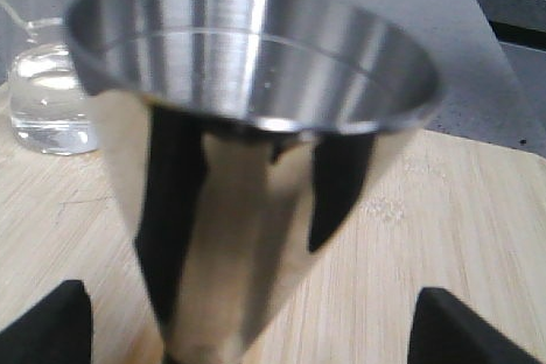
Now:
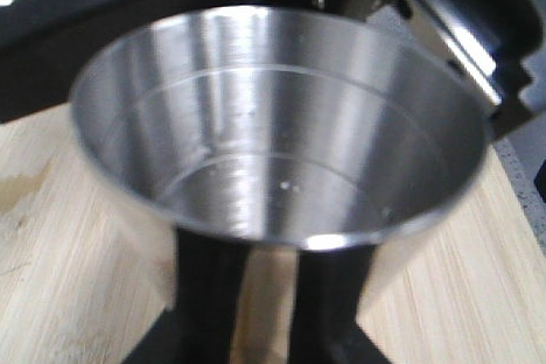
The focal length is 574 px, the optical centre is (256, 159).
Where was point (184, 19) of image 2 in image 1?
moved
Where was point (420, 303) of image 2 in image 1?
[474, 289]
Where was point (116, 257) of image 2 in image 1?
hidden
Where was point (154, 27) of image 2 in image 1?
moved
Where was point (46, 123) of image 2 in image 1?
hidden
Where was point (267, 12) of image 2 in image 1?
moved
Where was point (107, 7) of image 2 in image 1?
moved
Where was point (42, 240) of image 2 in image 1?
hidden
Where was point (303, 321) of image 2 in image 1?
on the gripper
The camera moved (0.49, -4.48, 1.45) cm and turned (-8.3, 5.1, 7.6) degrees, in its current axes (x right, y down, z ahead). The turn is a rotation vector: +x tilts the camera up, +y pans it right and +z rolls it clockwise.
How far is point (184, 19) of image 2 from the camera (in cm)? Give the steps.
Match in image 1: it moved, so can't triangulate
Depth by eye: about 7.7 cm
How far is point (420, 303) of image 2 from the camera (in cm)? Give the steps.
Match in image 1: (474, 289)
Lens distortion: small
Without the rotation = (474, 289) rotated by (8.3, -5.1, -7.6) degrees = (423, 176)
Disparity in y = 176 - 303 = -127 px
Pixels from centre = 176 - 159 = 17 px
Depth = (focal length * move down - pixels from centre * move ahead) / disparity = (574 * (-4.48) - 17 * 1.45) / (-127) = (-2571.52 - 24.65) / (-127) = -2596.17 / (-127) = 20.4 cm
